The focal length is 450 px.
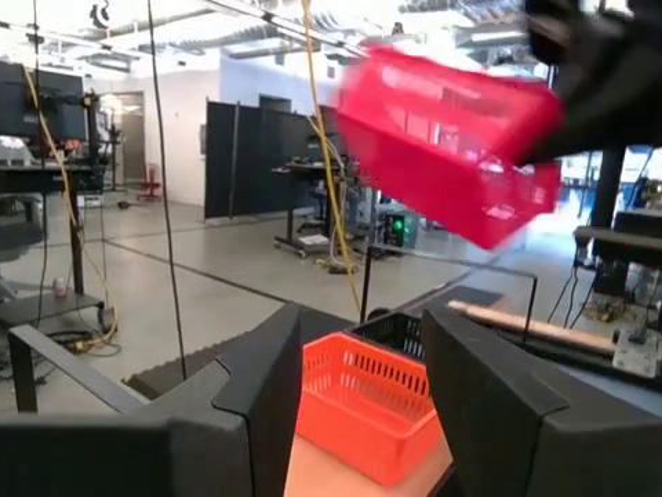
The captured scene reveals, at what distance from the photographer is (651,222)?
3.403ft

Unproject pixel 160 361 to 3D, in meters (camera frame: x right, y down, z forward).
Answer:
(-0.860, 0.567, 2.218)

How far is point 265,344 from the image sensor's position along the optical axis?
0.082 metres

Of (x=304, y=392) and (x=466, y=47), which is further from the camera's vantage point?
(x=466, y=47)

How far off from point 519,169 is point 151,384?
2.088 m

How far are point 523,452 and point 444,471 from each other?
1.116ft

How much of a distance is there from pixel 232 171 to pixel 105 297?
2554mm

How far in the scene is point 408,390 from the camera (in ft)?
1.439

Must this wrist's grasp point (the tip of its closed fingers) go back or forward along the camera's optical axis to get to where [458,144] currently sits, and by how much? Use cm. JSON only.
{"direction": "forward", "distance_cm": 13.8}

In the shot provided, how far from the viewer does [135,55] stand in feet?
15.216

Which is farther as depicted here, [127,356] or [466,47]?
[466,47]

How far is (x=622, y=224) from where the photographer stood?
108.9 centimetres

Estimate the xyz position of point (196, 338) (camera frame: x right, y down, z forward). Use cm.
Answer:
(-75.3, 50.5, 246.9)

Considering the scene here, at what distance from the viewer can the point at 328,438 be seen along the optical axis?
0.369 meters

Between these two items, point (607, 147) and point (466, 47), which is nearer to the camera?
point (607, 147)

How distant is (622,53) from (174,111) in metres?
5.541

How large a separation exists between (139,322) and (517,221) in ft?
8.955

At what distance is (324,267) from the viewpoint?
4038 millimetres

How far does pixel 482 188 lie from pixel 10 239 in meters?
2.905

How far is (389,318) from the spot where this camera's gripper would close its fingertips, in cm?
49.6

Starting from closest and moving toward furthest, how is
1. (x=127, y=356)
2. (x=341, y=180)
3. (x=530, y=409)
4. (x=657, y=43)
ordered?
(x=530, y=409) → (x=657, y=43) → (x=127, y=356) → (x=341, y=180)

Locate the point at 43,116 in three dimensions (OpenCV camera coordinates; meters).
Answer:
(-1.546, -0.708, 2.344)

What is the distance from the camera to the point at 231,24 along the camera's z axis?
4.786 metres

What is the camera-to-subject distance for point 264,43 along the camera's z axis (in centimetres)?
492.3

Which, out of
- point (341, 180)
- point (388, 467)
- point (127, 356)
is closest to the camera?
point (388, 467)

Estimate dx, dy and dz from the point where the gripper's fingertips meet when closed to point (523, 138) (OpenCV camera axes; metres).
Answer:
(0.096, -0.079, 0.132)

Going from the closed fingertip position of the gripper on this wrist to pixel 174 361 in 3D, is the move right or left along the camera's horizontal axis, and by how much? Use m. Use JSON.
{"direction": "left", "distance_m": 0.799}
